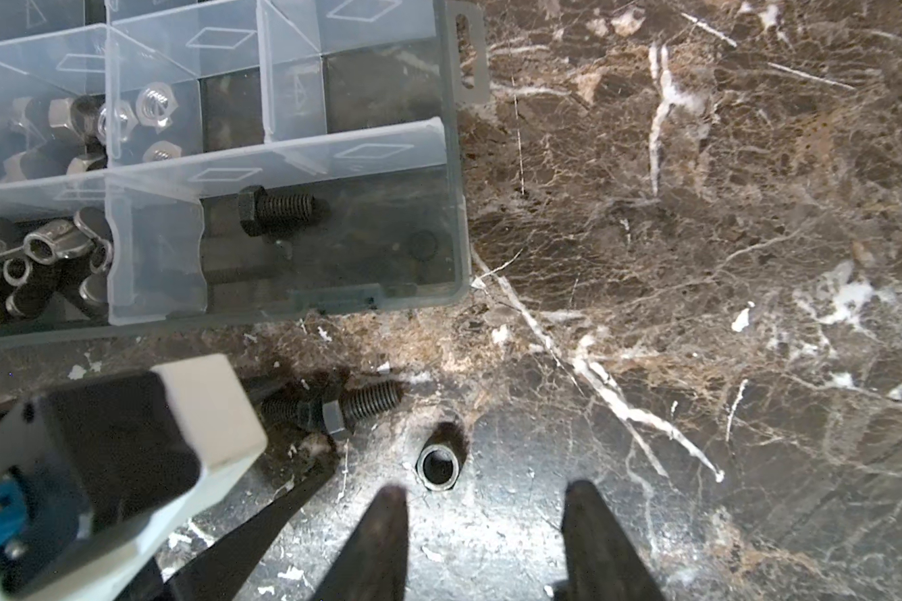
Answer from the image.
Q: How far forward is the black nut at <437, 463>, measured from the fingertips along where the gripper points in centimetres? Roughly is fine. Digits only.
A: 9
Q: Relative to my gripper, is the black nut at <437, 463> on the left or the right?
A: left
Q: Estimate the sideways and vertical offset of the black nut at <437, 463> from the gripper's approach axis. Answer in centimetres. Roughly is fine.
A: left by 2, then down by 10
